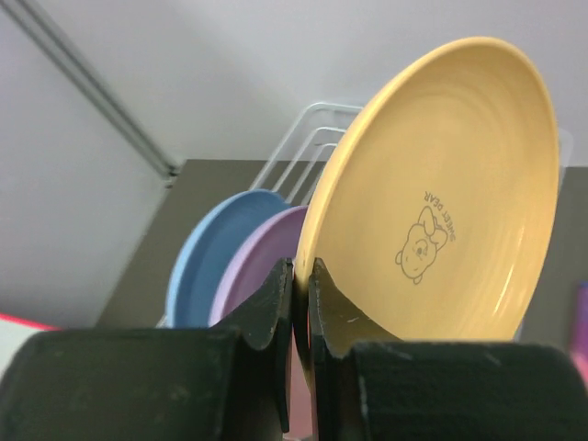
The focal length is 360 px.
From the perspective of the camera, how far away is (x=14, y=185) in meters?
0.509

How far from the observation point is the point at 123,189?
2.229 feet

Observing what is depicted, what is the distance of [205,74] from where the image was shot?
1.685 feet

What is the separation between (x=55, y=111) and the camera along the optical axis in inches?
21.66

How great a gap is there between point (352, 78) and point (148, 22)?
27.5cm

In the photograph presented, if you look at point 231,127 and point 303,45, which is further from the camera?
point 231,127

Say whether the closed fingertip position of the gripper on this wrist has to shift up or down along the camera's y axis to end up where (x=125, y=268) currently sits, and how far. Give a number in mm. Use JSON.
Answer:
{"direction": "down", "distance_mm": 59}

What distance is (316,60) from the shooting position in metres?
0.443

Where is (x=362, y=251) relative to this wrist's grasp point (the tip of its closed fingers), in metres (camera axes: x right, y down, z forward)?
(0.029, -0.005, 0.018)

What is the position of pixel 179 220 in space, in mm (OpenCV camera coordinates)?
(-203, 0, 612)

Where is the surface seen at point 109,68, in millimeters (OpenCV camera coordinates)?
(-294, -238, 553)

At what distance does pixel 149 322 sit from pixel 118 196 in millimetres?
275

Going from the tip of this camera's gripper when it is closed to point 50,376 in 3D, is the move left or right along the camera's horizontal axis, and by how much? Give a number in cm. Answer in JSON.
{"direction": "left", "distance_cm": 2.3}

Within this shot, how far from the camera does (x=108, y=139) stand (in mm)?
639

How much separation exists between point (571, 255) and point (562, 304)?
0.203 feet

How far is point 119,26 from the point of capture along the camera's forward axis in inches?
18.94

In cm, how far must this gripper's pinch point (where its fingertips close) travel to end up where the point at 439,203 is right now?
9.6

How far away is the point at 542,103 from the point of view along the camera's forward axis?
0.622 feet

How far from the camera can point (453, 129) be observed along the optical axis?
186mm

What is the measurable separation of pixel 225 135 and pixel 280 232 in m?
0.348

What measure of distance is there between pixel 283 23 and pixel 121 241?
49.9 centimetres

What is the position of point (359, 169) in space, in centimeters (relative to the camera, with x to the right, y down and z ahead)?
(2.6, -2.2, 15.4)

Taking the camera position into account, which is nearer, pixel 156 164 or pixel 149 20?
pixel 149 20

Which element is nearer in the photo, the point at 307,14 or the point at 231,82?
the point at 307,14

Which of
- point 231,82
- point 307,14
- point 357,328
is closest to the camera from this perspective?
point 357,328

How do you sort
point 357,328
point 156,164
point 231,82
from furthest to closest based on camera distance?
1. point 156,164
2. point 231,82
3. point 357,328
